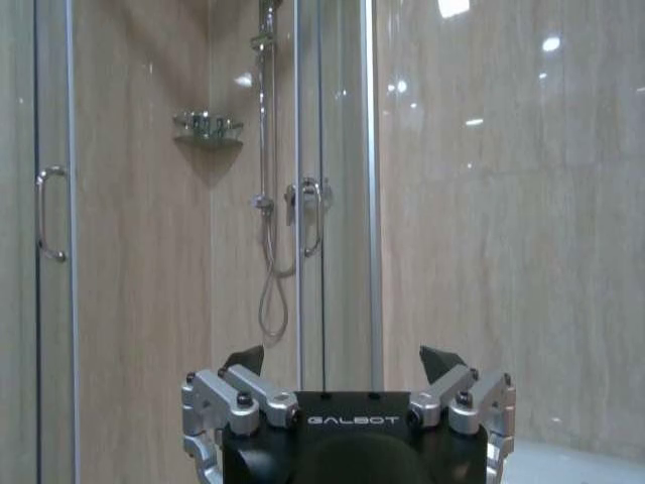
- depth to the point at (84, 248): 1.12 m.
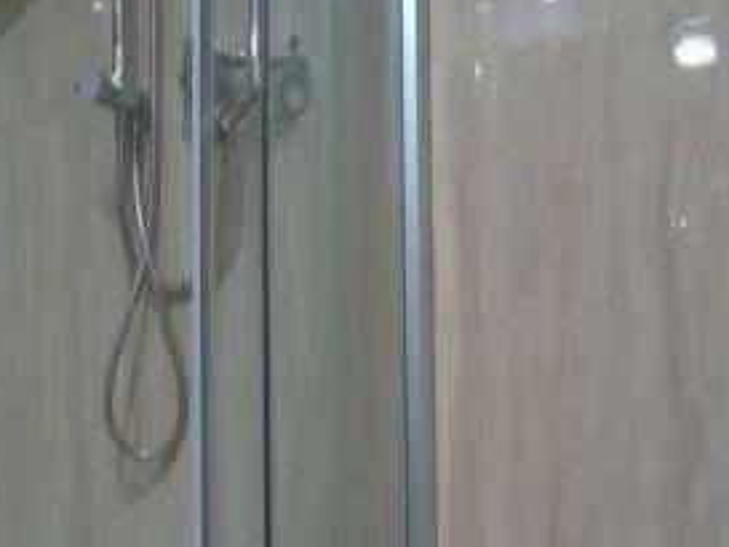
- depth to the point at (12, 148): 1.66 m.
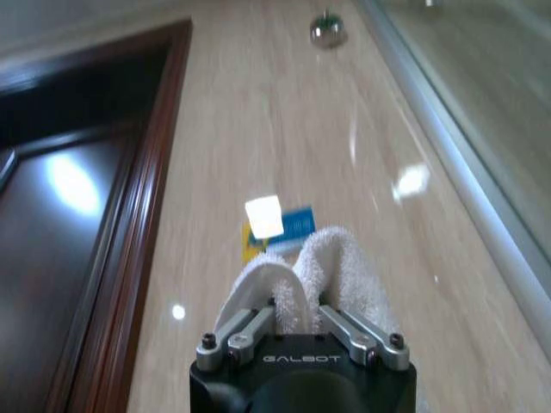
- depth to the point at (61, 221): 0.74 m.
